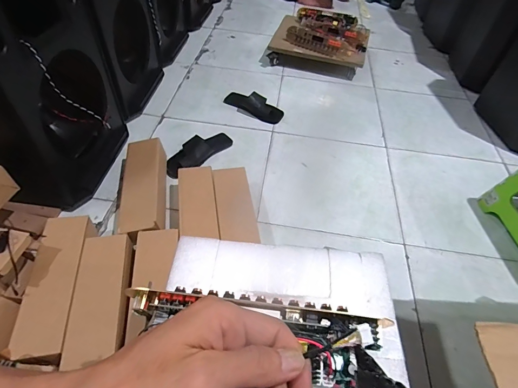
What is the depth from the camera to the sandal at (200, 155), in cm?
101.6
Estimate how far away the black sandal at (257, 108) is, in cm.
120.0
